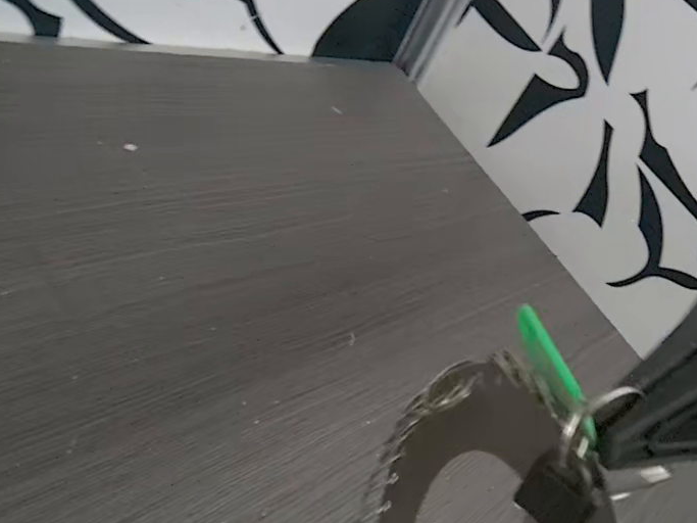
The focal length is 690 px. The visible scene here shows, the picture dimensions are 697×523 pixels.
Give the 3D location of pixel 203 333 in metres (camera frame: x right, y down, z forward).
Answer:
(-0.089, 0.047, 0.492)

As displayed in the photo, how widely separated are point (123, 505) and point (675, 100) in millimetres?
629

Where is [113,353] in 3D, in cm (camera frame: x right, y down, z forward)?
(-13.2, 5.4, 45.6)

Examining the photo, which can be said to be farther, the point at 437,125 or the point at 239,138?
the point at 437,125

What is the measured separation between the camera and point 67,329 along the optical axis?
45.6cm

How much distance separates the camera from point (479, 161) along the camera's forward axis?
2.973 feet

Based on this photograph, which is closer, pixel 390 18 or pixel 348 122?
pixel 348 122

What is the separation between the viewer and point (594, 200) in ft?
2.594

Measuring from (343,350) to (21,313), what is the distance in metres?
0.197

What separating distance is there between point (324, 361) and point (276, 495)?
0.374 ft

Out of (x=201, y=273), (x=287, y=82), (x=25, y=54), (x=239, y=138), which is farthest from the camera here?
(x=287, y=82)

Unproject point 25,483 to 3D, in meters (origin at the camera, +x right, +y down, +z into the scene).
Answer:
(-0.153, 0.106, 0.385)

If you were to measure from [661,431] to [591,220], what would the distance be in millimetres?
676

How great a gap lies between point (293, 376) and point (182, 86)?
29.2 cm

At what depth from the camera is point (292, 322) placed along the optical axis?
530 mm

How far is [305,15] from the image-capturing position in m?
0.802

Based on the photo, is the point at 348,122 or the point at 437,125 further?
the point at 437,125

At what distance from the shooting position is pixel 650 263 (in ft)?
2.457

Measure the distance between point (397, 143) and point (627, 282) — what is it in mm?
308

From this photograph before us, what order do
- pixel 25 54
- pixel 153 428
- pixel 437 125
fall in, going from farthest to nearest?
pixel 437 125
pixel 25 54
pixel 153 428

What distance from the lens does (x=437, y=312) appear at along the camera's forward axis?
0.607 meters

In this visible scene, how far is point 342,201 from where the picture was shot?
65.7 cm

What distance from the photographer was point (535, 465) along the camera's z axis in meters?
0.166
